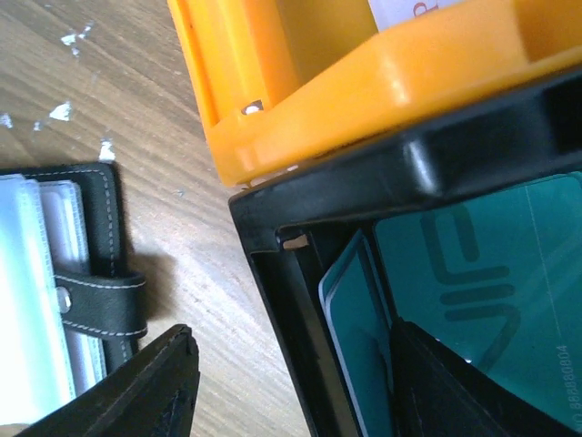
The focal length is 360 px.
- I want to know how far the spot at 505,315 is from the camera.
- Approximately 4.1 inches.
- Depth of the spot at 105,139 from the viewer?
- Around 5.2 inches.
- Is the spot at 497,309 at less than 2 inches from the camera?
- No
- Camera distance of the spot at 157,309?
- It's 5.4 inches away.
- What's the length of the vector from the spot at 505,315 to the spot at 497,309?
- 0.1 inches or so.
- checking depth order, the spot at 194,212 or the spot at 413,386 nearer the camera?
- The spot at 413,386 is nearer.
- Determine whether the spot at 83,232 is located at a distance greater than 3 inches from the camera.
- Yes
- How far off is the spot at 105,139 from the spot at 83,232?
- Somewhere around 1.4 inches.
